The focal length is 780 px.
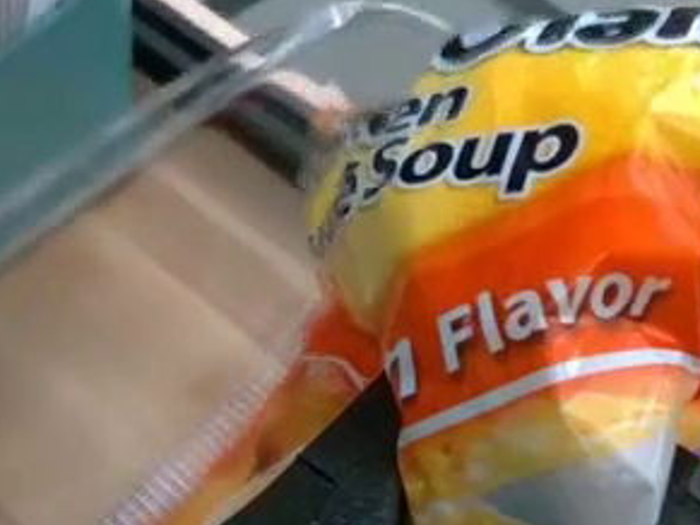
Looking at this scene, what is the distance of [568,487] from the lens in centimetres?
6.6

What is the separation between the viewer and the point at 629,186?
74 millimetres

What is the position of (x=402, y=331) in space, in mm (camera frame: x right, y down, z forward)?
(5, 7, 78)

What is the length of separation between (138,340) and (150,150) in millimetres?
70

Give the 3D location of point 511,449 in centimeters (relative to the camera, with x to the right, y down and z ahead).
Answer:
(1.4, 1.7, 6.9)

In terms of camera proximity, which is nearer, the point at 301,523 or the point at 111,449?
the point at 301,523

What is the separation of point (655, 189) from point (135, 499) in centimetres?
17.4

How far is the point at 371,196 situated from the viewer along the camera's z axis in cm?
8.6

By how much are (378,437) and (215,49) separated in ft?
0.715

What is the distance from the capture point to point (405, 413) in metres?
0.075

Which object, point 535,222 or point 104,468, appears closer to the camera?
point 535,222

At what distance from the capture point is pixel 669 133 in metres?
0.075

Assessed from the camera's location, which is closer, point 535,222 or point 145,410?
point 535,222

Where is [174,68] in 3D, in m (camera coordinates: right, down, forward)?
(-0.060, -0.067, 0.278)

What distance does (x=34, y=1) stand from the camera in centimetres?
18.9

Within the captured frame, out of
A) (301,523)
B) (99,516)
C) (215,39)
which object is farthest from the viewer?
(215,39)

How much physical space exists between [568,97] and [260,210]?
0.187 m

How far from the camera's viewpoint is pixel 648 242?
71 mm

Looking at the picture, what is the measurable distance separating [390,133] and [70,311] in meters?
0.173

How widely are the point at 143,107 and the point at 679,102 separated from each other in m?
0.225

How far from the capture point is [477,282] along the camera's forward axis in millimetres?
76

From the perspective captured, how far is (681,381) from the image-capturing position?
0.071m

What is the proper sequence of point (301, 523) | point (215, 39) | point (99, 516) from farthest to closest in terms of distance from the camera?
1. point (215, 39)
2. point (99, 516)
3. point (301, 523)
